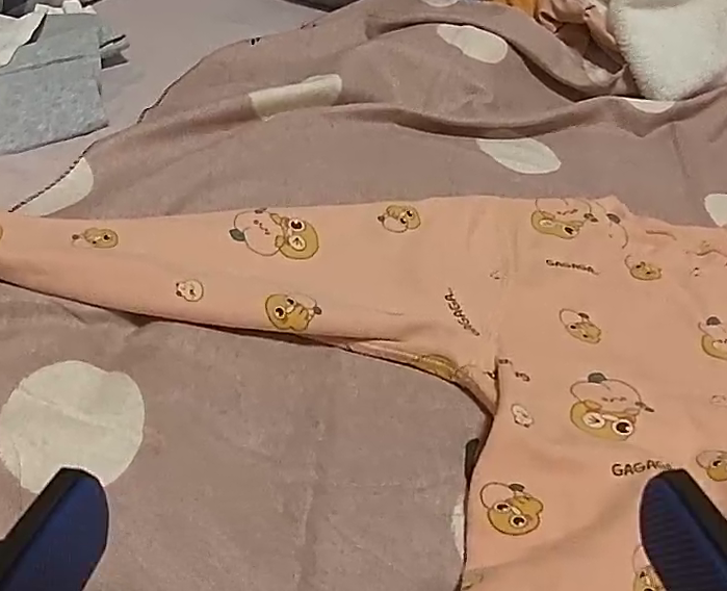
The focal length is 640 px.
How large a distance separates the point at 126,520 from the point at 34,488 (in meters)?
0.040

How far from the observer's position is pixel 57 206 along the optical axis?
34.2cm

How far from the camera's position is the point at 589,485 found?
0.798 feet

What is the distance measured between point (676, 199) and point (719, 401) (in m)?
0.220

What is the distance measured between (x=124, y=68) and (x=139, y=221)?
0.765ft

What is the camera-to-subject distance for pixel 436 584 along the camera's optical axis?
21.4 centimetres

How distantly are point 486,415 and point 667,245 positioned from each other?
214 millimetres

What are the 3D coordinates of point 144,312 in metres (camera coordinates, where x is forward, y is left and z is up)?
(0.289, 0.103, -0.008)

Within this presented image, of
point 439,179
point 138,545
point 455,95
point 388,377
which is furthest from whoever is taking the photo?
point 455,95

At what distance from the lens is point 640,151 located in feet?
1.671

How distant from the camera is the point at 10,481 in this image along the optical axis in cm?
21.5

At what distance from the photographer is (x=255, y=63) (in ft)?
1.584

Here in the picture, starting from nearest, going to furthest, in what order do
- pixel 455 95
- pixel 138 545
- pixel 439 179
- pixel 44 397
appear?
1. pixel 138 545
2. pixel 44 397
3. pixel 439 179
4. pixel 455 95

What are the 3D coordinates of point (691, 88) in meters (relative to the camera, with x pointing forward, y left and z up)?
(0.531, -0.312, 0.198)

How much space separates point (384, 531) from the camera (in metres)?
0.229

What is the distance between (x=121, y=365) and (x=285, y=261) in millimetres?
102

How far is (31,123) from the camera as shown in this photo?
39.3cm

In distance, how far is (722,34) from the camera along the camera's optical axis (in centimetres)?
51.1

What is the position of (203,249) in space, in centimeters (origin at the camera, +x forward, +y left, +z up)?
(32.1, 8.2, 2.4)

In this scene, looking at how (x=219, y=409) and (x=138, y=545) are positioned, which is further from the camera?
(x=219, y=409)

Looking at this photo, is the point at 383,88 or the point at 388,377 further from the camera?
the point at 383,88

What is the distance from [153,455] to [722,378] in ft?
0.961

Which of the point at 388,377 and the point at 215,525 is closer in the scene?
the point at 215,525
